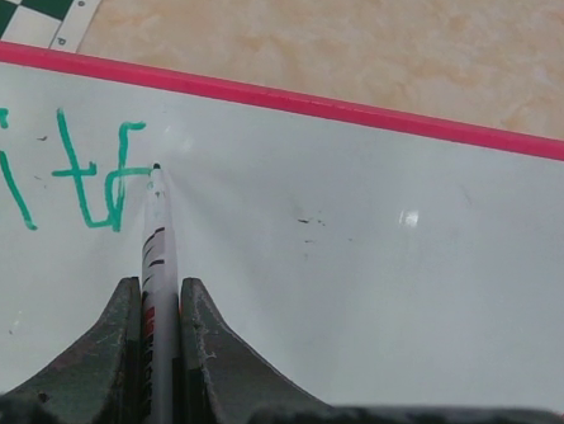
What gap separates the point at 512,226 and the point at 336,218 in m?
0.065

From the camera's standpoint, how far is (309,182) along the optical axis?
0.671ft

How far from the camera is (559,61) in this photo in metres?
0.515

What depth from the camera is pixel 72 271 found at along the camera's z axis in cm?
21.5

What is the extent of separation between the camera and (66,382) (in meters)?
0.071

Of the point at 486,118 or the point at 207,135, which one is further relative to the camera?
the point at 486,118

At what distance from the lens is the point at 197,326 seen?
9.9 centimetres

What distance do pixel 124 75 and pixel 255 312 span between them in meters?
0.111

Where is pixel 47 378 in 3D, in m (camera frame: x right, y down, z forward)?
(-0.033, 0.024, 0.074)

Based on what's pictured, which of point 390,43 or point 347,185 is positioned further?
point 390,43

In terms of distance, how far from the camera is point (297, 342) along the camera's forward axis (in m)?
0.242

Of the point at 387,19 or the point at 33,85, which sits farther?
the point at 387,19

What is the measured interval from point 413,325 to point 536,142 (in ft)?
0.285

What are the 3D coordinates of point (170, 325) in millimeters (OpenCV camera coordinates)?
(-22, 22, 105)

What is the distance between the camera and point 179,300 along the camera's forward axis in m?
0.117

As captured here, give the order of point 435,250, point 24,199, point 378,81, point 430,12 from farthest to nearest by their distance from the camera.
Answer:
point 430,12 → point 378,81 → point 435,250 → point 24,199

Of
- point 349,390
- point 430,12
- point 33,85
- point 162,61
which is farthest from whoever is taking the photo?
point 430,12

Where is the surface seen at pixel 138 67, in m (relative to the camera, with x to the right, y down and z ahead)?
(-0.048, -0.048, 0.179)

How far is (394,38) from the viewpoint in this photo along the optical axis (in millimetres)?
479

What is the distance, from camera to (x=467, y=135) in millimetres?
201

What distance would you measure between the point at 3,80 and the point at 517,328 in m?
0.225

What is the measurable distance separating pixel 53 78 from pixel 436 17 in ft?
1.307

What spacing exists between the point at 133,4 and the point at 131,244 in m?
0.286
